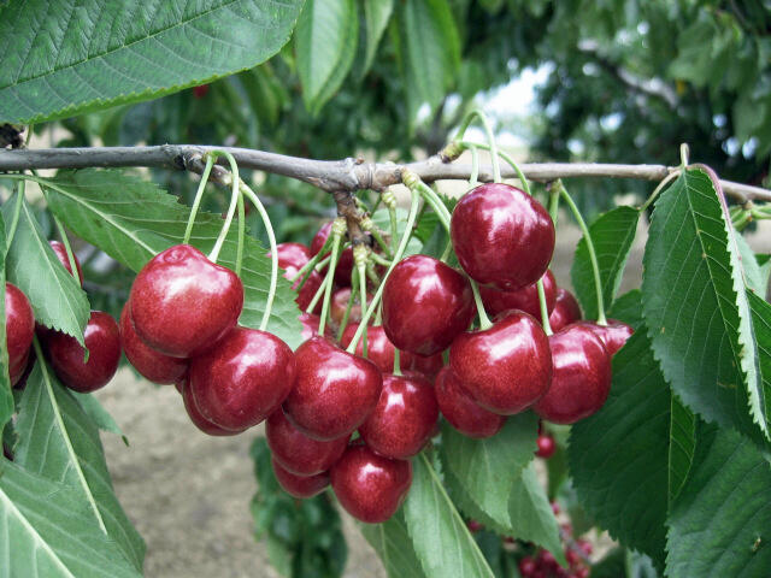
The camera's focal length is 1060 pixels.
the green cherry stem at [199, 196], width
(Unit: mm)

2 mm.

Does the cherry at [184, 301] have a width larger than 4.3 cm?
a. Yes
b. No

b

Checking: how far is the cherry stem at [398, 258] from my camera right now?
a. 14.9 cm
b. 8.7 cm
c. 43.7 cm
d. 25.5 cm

d

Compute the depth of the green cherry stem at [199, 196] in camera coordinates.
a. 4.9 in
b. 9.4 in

b

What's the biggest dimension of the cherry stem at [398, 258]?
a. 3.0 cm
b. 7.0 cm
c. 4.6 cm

c

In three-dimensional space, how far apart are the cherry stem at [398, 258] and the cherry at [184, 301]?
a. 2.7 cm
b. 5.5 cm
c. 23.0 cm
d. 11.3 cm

b

